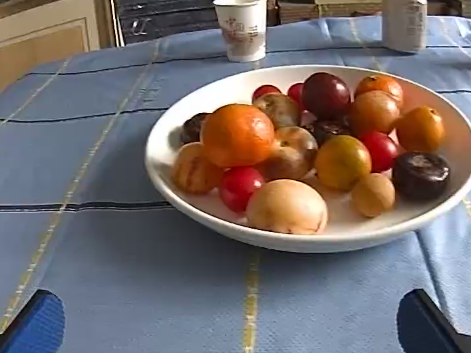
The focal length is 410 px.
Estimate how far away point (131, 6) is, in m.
1.312
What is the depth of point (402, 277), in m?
0.222
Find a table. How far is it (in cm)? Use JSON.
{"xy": [169, 342], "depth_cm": 20.8}
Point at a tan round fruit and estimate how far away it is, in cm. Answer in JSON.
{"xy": [287, 207], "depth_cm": 22.1}
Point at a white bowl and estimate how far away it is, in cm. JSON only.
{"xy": [353, 235], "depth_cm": 20.3}
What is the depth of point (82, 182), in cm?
34.4
